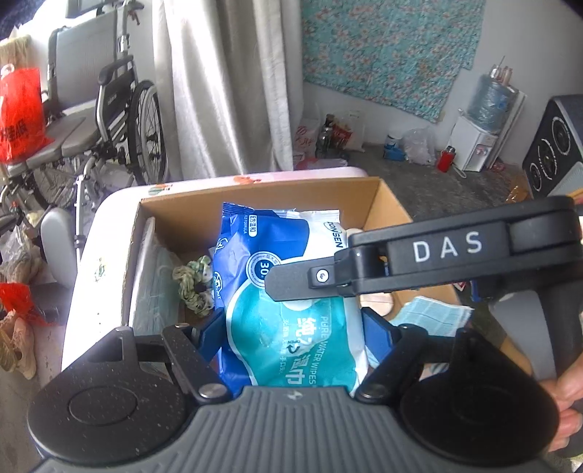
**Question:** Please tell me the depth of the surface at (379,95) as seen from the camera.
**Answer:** Approximately 1421 mm.

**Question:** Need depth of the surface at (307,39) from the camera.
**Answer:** Approximately 1076 mm.

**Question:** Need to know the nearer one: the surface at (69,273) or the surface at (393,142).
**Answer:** The surface at (69,273).

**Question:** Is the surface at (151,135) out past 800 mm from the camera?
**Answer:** Yes.

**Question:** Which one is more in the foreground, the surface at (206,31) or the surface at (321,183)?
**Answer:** The surface at (321,183).

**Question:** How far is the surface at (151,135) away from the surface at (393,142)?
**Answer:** Approximately 1483 mm.

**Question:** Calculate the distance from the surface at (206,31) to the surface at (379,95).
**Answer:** Approximately 1254 mm.

